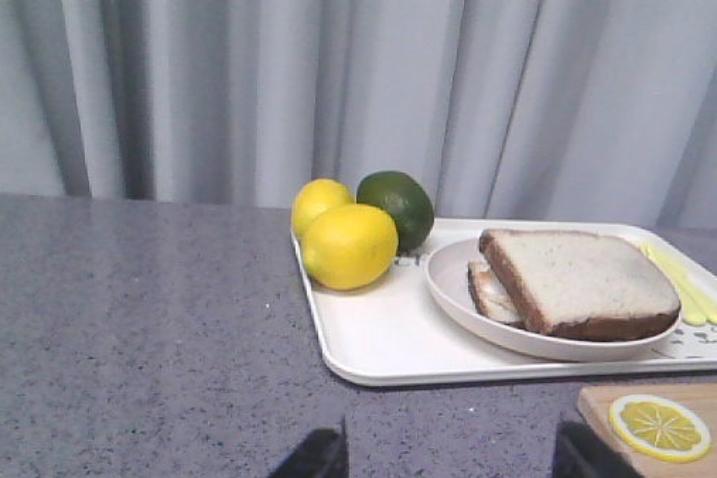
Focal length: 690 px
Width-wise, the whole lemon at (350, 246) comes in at 75 mm.
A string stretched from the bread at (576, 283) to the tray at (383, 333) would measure 143 mm.
